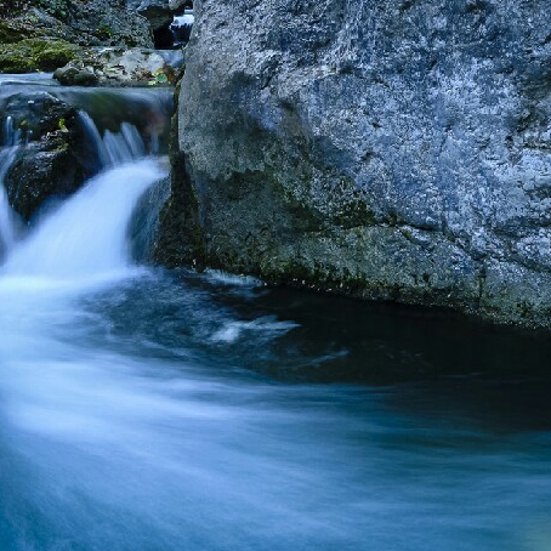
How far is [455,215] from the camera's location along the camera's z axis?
478 cm

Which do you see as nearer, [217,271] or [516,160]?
[516,160]

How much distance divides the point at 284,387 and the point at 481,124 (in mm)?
2011

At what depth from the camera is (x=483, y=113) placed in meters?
4.64

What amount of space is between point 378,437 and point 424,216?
5.82ft

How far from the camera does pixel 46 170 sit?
6727 mm

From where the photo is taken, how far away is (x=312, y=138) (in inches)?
206

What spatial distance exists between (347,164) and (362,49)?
76 cm

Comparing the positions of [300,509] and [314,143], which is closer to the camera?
[300,509]

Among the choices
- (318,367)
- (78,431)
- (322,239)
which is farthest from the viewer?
(322,239)

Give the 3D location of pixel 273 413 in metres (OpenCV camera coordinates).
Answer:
(-0.01, 0.73, 3.98)

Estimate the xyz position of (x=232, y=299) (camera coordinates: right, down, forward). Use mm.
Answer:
(-322, 177, 5605)

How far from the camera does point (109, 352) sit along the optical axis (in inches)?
191

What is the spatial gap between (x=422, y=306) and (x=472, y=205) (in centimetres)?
74

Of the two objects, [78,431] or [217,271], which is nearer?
[78,431]

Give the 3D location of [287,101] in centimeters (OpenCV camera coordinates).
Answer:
(8, -122, 529)

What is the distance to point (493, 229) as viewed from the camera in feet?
15.3

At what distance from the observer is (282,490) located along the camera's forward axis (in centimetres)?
320

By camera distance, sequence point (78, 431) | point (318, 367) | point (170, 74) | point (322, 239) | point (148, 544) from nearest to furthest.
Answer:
point (148, 544) < point (78, 431) < point (318, 367) < point (322, 239) < point (170, 74)

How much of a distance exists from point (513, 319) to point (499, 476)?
5.40 feet

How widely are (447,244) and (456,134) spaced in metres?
0.69

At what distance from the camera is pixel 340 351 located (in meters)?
4.69

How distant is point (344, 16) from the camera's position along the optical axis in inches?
202
